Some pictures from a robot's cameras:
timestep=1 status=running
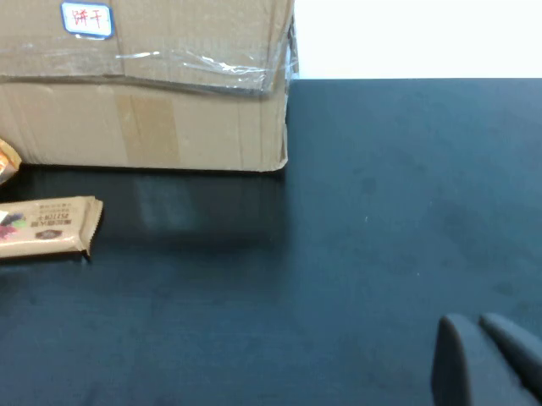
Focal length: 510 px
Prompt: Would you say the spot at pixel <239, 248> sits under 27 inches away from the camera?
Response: Yes.

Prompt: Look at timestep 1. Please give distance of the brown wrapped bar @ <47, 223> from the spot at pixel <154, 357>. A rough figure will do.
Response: 7 inches.

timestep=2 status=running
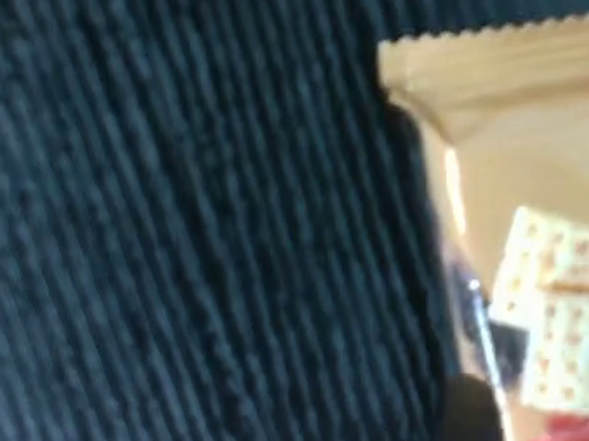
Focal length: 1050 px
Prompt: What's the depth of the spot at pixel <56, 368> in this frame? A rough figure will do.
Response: 7 inches.

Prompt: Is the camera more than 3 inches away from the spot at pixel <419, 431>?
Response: Yes.

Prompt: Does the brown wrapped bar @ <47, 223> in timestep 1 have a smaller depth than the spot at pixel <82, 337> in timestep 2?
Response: No.

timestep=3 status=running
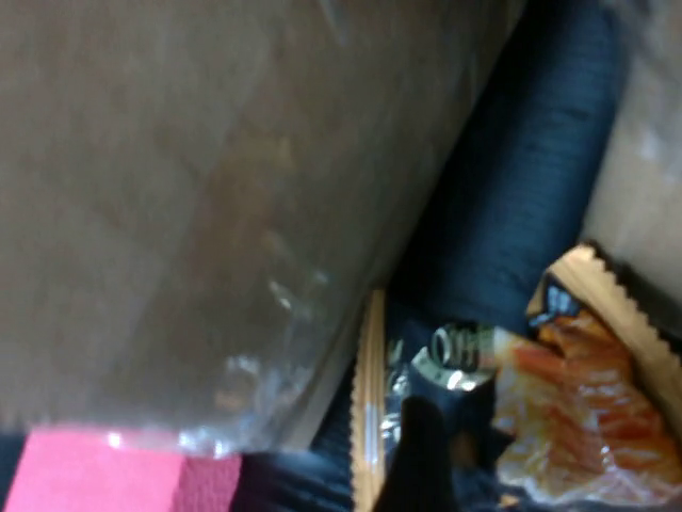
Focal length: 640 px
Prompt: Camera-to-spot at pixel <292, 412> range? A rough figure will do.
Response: 6 inches.

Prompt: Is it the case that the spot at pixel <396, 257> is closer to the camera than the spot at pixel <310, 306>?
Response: No.

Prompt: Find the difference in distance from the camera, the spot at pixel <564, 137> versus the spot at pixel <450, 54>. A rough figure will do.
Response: 1 inch.

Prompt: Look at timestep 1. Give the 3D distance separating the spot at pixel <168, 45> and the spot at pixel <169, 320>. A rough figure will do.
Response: 8 inches.

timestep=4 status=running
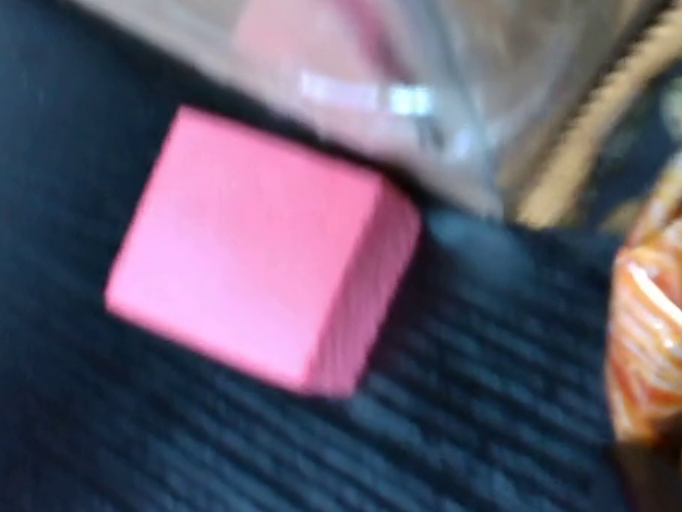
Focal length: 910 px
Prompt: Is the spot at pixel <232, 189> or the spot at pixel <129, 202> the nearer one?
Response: The spot at pixel <232, 189>.

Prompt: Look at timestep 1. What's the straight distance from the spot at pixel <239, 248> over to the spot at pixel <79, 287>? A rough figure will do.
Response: 5 inches.

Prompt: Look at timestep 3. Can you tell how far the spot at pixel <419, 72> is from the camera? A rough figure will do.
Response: 5 inches.

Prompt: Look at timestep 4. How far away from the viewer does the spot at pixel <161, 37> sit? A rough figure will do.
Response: 8 inches.

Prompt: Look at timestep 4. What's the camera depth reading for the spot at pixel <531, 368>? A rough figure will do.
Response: 7 inches.

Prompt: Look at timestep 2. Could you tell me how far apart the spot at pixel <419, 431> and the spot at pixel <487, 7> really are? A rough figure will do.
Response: 3 inches.

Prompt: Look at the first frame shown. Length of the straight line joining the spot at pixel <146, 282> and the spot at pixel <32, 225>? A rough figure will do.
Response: 5 inches.

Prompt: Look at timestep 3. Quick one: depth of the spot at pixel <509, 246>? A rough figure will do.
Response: 7 inches.

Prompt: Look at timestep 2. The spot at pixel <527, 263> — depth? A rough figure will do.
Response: 6 inches.

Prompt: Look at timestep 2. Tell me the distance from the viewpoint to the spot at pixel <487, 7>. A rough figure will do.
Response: 7 inches.

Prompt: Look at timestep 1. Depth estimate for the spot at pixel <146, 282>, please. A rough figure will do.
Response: 16 inches.

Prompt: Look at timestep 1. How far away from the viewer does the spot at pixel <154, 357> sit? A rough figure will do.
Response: 14 inches.

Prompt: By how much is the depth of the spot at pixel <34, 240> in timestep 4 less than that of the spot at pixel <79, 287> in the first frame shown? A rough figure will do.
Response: 7 inches.

